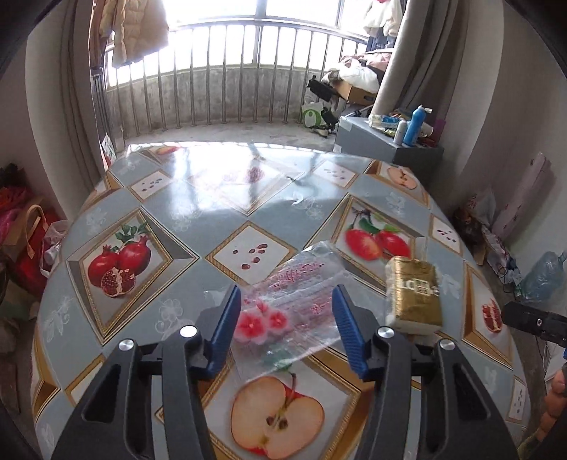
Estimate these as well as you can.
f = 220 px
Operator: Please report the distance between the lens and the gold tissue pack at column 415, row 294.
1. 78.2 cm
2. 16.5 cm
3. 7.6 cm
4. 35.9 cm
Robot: 2
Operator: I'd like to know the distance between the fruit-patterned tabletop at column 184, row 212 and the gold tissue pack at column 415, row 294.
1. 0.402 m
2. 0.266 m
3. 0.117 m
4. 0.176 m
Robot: 2
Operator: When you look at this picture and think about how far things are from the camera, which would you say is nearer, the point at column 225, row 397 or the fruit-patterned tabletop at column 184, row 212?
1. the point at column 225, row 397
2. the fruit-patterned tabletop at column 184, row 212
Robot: 1
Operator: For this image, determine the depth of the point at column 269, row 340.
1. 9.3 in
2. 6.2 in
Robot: 2
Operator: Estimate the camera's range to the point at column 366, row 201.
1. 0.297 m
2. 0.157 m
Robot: 1
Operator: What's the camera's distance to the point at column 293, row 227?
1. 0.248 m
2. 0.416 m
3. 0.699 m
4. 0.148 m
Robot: 1
